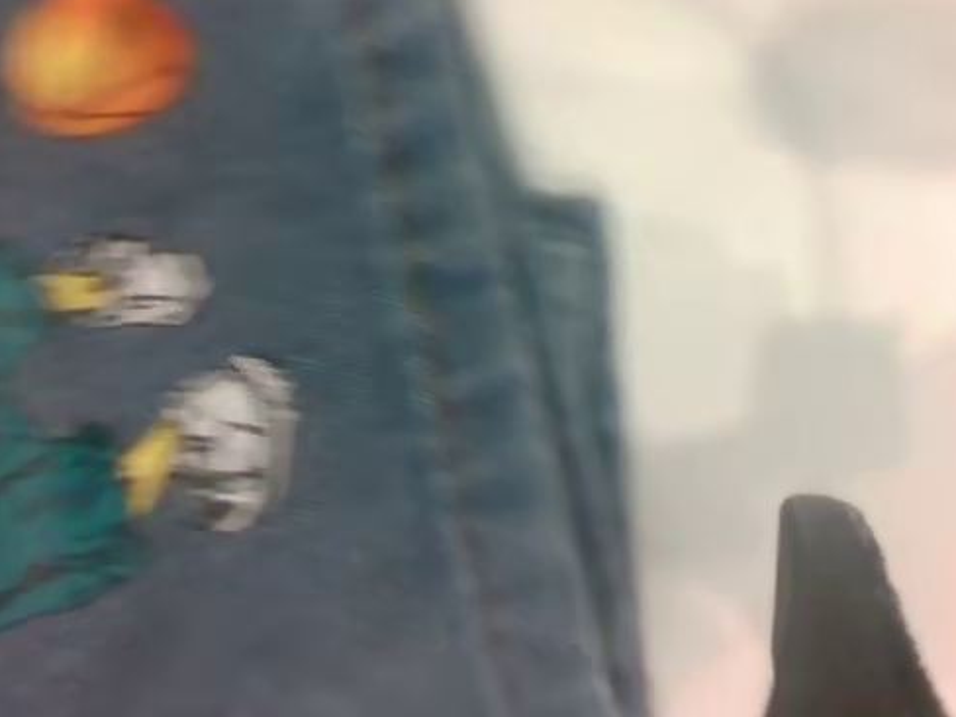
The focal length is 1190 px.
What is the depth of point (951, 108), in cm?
21.7
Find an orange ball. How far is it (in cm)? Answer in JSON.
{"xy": [96, 61], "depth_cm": 22.3}
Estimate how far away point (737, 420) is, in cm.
22.1
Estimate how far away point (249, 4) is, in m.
0.226
